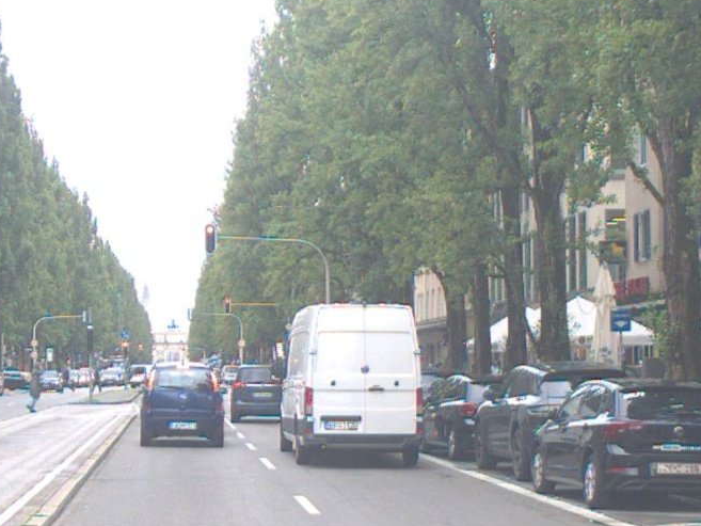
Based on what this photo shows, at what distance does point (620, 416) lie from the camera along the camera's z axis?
19.5 metres

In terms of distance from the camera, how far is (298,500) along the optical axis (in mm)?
20192

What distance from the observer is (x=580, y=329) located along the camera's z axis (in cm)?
5261

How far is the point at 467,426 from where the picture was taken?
30497mm

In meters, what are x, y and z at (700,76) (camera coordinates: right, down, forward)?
(5.72, -2.91, 29.08)

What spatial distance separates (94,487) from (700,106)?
42.0 ft

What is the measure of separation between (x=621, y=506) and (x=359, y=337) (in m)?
8.41

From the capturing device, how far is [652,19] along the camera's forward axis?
1162 inches

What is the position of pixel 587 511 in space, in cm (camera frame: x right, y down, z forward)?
(261, 262, 1914)

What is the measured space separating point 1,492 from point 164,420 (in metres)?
14.1

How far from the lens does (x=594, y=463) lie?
19901 millimetres

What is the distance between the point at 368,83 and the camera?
54540 millimetres

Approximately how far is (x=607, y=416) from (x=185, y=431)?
15.7 meters

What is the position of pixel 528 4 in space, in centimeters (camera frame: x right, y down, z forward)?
(361, -500, 3590)

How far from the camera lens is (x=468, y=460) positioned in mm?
29181

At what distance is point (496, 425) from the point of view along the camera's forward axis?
26.7m
